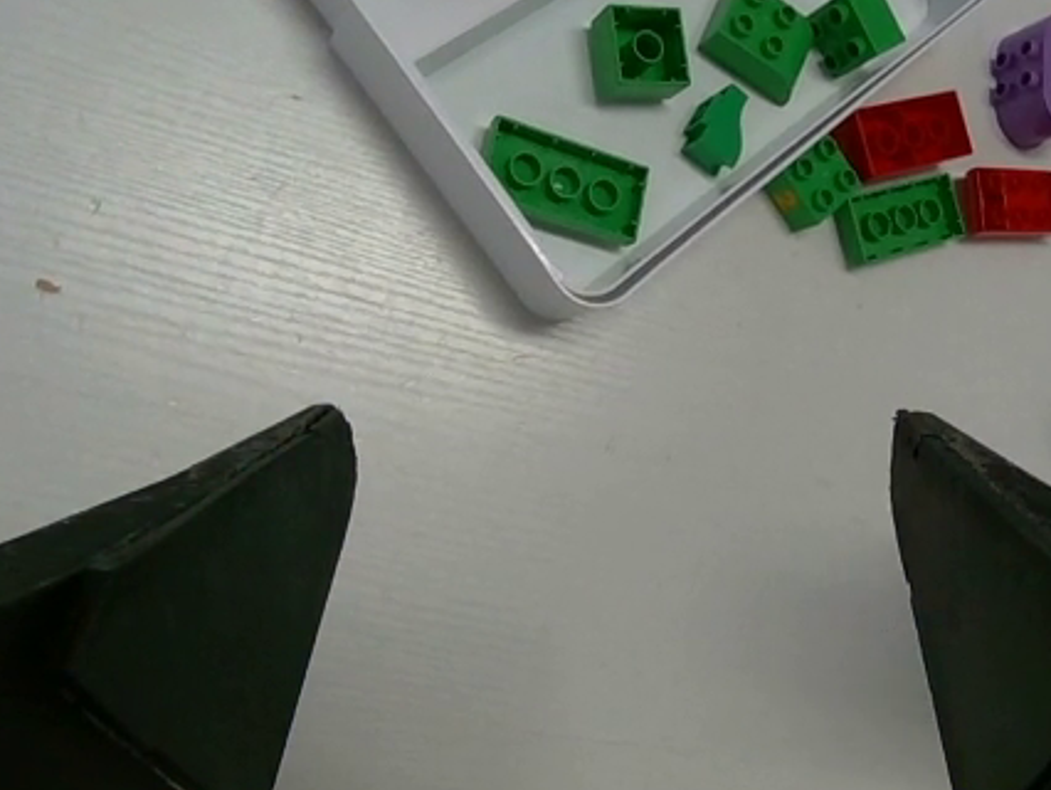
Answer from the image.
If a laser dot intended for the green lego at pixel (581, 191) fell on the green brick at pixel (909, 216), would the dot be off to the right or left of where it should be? right
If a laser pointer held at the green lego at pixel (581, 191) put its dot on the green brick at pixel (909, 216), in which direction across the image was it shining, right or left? right
